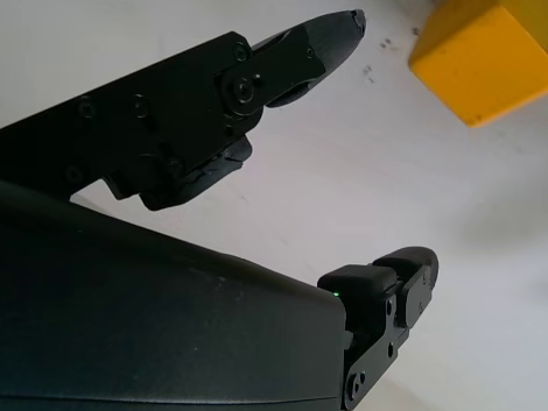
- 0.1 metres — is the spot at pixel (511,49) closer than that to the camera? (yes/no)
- No.
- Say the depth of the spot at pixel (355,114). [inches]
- 11.8 inches.
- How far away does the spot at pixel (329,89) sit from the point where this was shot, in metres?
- 0.291 metres.
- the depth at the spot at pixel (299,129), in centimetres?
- 33.7 centimetres.
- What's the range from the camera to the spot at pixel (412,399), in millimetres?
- 699 millimetres.
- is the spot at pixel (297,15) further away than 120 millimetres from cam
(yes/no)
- Yes.
